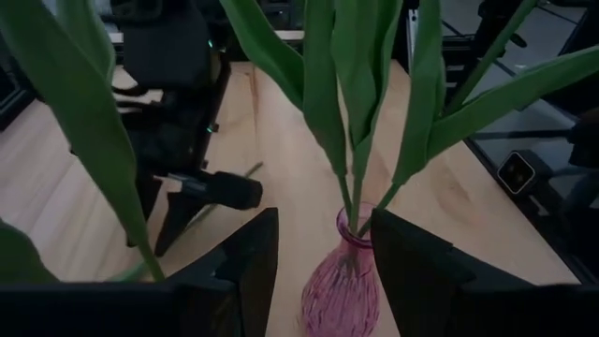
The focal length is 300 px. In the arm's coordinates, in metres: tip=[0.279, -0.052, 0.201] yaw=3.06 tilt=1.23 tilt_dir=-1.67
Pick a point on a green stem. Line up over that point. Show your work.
Green stem: at (340, 177)
Where the gripper would land: below the picture
Error right in the picture ≈ 0.012 m
Error up in the picture ≈ 0.053 m
Picture right, in the arm's axes = (cos(yaw), sin(yaw)) = (cos(3.06), sin(3.06)) = (-0.997, 0.082)
Picture up, in the arm's axes = (-sin(yaw), cos(yaw)) = (-0.082, -0.997)
Move = error right · picture right + error up · picture up = 0.012 · (-0.997, 0.082) + 0.053 · (-0.082, -0.997) = (-0.016, -0.052) m
New position = tip + move = (0.279, -0.052) + (-0.016, -0.052) = (0.263, -0.104) m
Length of the move = √((-0.016)² + (-0.052)²) = 0.054 m
Lined up to begin with (within 0.02 m)? 0.054 ≥ 0.02, so no
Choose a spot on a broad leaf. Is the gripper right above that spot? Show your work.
Broad leaf: at (267, 51)
Where the gripper would land: below the picture
Error right in the picture ≈ -0.026 m
Error up in the picture ≈ 0.056 m
Picture right, in the arm's axes = (cos(yaw), sin(yaw)) = (cos(3.06), sin(3.06)) = (-0.997, 0.082)
Picture up, in the arm's axes = (-sin(yaw), cos(yaw)) = (-0.082, -0.997)
Move = error right · picture right + error up · picture up = -0.026 · (-0.997, 0.082) + 0.056 · (-0.082, -0.997) = (0.021, -0.058) m
New position = tip + move = (0.279, -0.052) + (0.021, -0.058) = (0.300, -0.110) m
Length of the move = √(0.021² + (-0.058)²) = 0.062 m
Lined up (within 0.02 m)? 0.062 ≥ 0.02, so no
